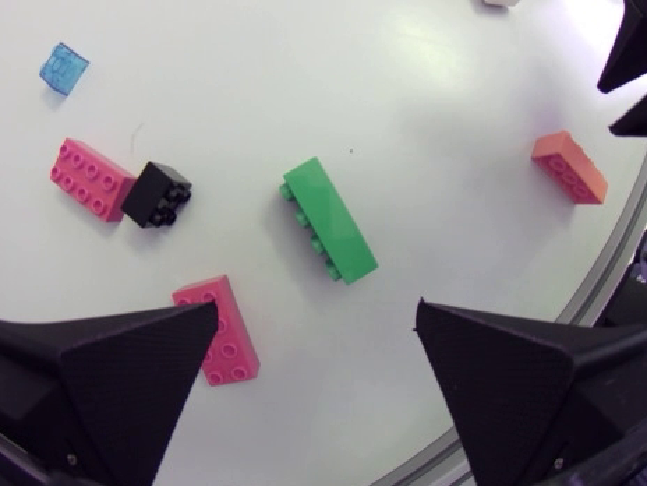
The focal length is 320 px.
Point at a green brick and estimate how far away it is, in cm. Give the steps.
Location: (308, 189)
Edges: (295, 169), (359, 277)
Apparent span = √((359 − 295)² + (277 − 169)²) = 126 px
Actual span ≈ 6.1 cm
Distance = focal length × actual span / apparent span = 320 × 6.1 / 126 = 15.5 cm
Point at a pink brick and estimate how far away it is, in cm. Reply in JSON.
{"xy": [95, 180], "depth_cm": 15.9}
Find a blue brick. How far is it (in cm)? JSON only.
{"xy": [64, 69], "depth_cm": 15.3}
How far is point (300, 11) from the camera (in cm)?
17.5
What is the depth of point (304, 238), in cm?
18.4
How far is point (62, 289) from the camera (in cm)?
18.1
